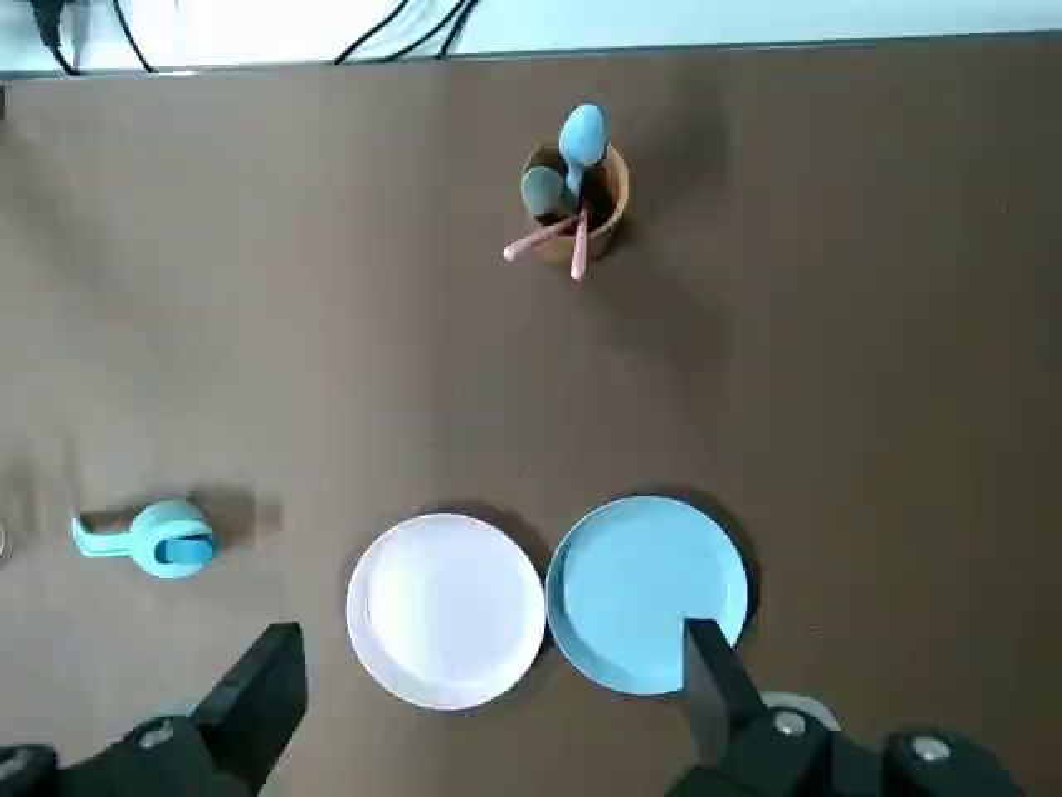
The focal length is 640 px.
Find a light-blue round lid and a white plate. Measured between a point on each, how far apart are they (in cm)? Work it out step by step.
Light-blue round lid: pixel (647, 563), depth ≈ 59.4 cm
White plate: pixel (443, 596), depth ≈ 60.2 cm
Gap in the image plane ≈ 19.3 cm
Depth gap = 60.2 - 59.4 = 0.8 cm
Distance = √(gap in the image plane² + depth gap²) = √(19.3² + 0.8²) = 19.3 cm
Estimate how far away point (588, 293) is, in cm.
58.8
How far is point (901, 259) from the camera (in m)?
0.58
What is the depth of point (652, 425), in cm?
59.1
